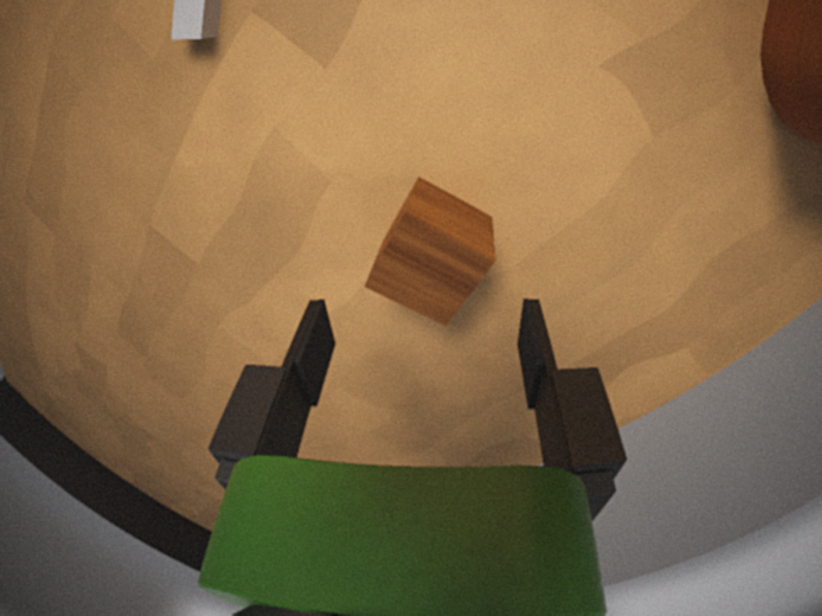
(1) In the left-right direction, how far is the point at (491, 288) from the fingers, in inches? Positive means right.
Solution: 1.2
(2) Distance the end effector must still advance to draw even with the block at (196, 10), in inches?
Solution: 2.6
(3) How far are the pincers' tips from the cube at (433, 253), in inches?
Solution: 1.3
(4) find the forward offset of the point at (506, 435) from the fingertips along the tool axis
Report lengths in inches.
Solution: 2.7
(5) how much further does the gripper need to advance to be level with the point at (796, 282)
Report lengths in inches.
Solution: 2.4
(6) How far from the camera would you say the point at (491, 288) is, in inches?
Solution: 8.3
